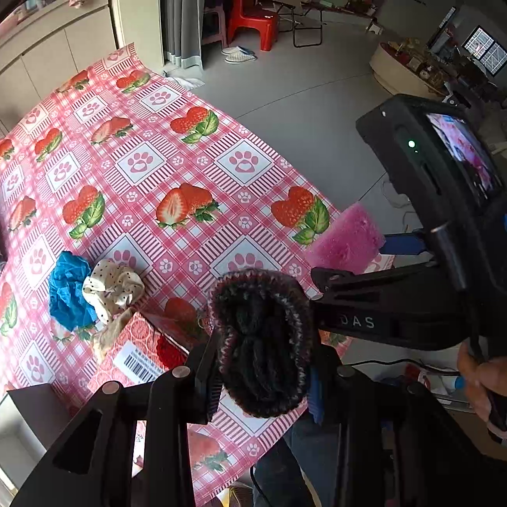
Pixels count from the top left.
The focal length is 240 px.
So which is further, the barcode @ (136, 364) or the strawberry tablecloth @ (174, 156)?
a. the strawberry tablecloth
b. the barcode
a
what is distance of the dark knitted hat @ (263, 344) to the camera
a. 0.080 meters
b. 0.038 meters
a
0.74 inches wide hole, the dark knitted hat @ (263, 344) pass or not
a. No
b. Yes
a
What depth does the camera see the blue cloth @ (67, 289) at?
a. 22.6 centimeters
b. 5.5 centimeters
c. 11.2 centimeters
a
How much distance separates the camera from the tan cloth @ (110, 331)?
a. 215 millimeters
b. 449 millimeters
a
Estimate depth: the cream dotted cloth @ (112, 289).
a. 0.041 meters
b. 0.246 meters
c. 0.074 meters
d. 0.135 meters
b
